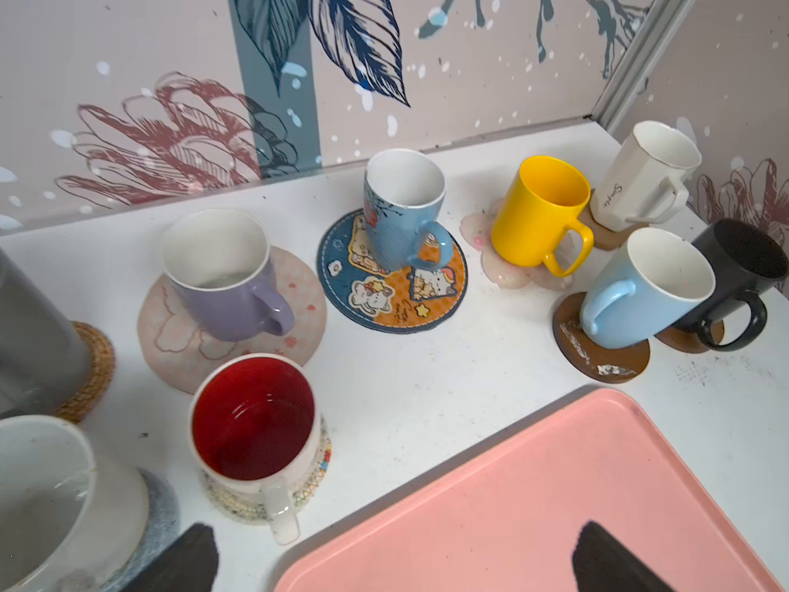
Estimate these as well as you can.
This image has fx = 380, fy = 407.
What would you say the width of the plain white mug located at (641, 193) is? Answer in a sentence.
The width across the plain white mug located at (641, 193) works out to 9.4 cm.
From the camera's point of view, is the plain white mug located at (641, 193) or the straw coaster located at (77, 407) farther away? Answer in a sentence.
For the straw coaster located at (77, 407) versus the plain white mug located at (641, 193), the deeper object is the plain white mug.
